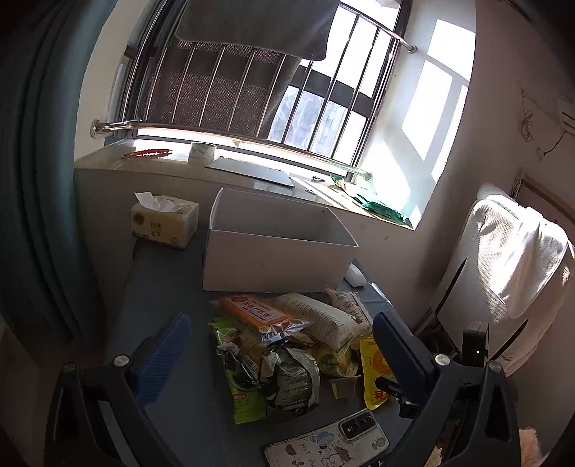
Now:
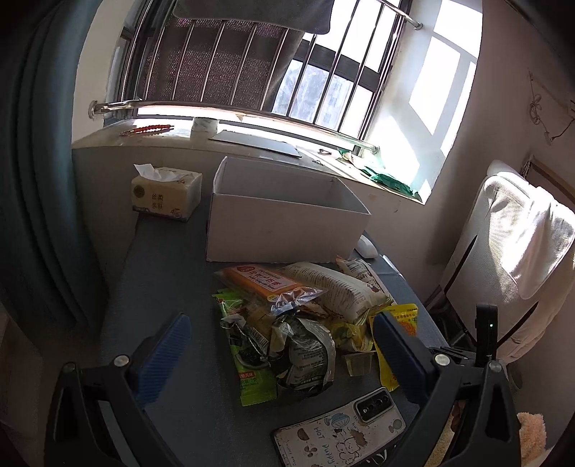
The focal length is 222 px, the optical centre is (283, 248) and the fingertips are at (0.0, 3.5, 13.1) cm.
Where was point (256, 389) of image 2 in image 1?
[248, 409]
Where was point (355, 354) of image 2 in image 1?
[340, 379]
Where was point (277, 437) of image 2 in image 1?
[267, 452]
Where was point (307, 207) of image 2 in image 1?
[298, 242]
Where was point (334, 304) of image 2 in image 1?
[320, 334]
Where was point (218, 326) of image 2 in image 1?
[214, 352]
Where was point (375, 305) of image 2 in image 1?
[358, 335]
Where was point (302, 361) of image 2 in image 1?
[289, 385]
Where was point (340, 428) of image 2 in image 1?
[325, 445]
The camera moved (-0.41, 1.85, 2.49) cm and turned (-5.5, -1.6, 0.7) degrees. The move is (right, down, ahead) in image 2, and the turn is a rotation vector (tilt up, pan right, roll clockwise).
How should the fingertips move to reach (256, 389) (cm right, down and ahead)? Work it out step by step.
Match in image 1: (248, 409)
Lens distortion: too large to triangulate
Depth: about 18.5 cm
Right of the camera: about -2.7 cm
Down from the camera: about 14.0 cm
From the fingertips = (right, down, depth) - fingertips = (-2.7, 14.0, 18.5) - (0.0, 3.5, 13.1) = (-2.7, 10.5, 5.4) cm
Would the fingertips close on that exact spot? no
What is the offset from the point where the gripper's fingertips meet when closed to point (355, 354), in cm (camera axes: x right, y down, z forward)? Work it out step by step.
Match in image 1: (340, 379)
Lens distortion: significant, but it mostly cancels in the depth
Corrected for the turn = (340, 379) rotated by (5.5, 1.6, -0.7) degrees = (345, 352)
Shift in x = 345 - 355 = -10 px
Pixels from centre = 345 - 283 = 62 px
Depth = (focal length * move right - pixels from centre * move ahead) / shift = (222 * (-0.41) - 62 * 2.49) / (-10) = (-91.02 - 154.38) / (-10) = -245.4 / (-10) = 24.5 cm
Right of the camera: about 9.1 cm
Down from the camera: about 13.3 cm
From the fingertips = (right, down, depth) - fingertips = (9.1, 13.3, 24.5) - (0.0, 3.5, 13.1) = (9.1, 9.8, 11.4) cm
Would the fingertips close on that exact spot? no
